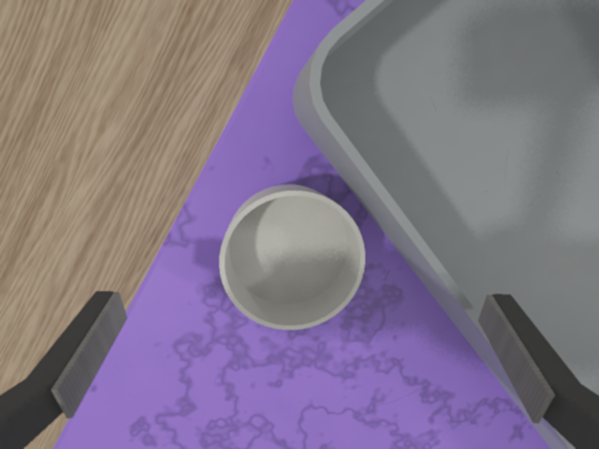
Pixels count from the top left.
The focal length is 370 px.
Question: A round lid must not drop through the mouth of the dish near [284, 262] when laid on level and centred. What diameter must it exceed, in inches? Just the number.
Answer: 1.9

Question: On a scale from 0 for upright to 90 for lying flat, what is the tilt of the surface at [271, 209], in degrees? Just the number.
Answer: 90

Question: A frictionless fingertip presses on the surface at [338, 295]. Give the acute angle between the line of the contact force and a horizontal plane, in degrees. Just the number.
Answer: 2

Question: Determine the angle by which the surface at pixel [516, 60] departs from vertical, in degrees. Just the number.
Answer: 90

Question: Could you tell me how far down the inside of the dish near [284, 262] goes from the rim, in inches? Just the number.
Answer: 0.7

